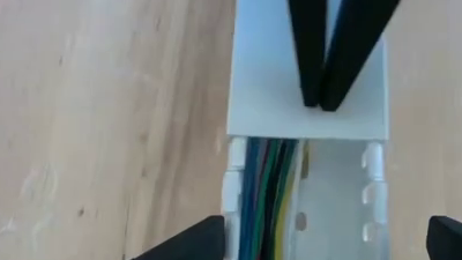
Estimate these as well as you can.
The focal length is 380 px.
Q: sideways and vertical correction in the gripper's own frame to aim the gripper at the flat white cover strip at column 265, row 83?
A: left 1.7 cm and up 3.9 cm
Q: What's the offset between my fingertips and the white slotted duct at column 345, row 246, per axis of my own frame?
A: right 1.5 cm, down 2.7 cm and forward 3.9 cm
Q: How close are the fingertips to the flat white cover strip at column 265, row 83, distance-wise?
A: about 5.6 cm
